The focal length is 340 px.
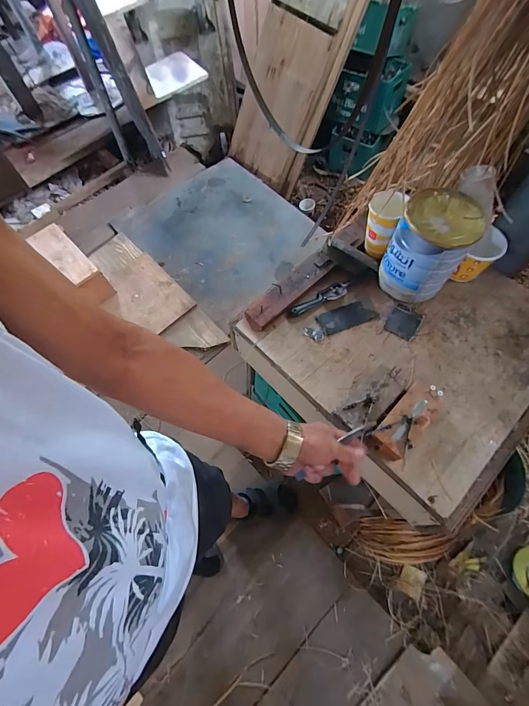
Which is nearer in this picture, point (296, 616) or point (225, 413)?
point (225, 413)

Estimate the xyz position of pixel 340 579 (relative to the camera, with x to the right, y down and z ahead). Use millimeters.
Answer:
(260, 773, 1145)

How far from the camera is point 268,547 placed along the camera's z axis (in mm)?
1179

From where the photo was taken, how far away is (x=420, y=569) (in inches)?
45.70

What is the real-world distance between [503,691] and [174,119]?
9.607 feet

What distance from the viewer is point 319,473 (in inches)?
18.92

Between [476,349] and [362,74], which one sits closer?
[476,349]

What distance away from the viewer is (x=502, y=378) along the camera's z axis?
589 mm

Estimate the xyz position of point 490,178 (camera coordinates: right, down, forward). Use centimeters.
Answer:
(36.3, -27.9, 53.8)

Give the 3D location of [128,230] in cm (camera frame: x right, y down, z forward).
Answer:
(-73.0, -66.0, 180.7)

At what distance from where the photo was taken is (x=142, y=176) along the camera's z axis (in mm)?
1982

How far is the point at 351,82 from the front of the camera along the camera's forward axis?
5.831 feet

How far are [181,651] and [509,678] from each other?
1.017 meters

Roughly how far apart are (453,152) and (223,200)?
151.0 cm

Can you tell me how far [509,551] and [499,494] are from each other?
0.473 metres

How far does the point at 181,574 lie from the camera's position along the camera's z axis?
40.8 centimetres

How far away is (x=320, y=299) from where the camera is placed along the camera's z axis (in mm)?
658

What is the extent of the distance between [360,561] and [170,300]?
130.1 centimetres

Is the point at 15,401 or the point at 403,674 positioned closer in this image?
the point at 15,401

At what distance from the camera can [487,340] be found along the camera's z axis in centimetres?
62.1

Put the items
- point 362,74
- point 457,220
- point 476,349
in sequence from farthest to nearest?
1. point 362,74
2. point 476,349
3. point 457,220

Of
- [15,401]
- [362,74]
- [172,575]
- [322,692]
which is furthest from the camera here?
[362,74]

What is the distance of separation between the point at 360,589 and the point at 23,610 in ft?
4.075
